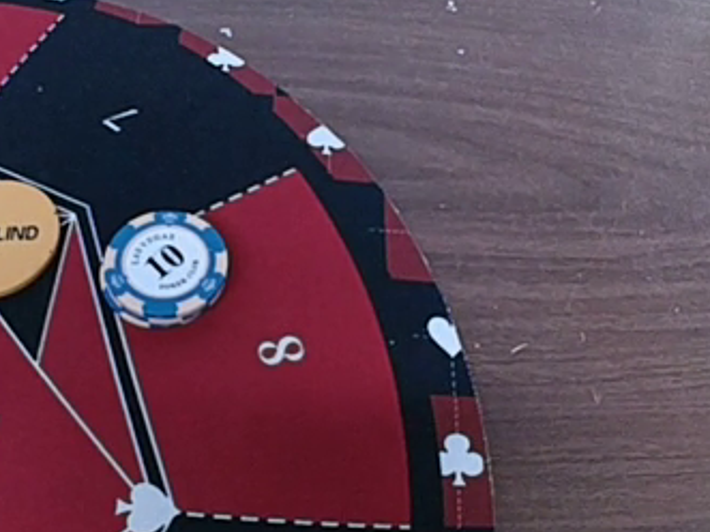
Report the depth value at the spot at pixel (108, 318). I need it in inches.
About 8.8 in from the camera.
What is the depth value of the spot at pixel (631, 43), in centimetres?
Looks like 35.4 cm.
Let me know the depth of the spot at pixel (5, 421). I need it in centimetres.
About 19.8 cm.
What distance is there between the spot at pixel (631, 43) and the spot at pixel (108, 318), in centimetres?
~29.2 cm
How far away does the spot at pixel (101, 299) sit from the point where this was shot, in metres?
It's roughly 0.226 m from the lens.
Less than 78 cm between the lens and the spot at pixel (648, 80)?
yes
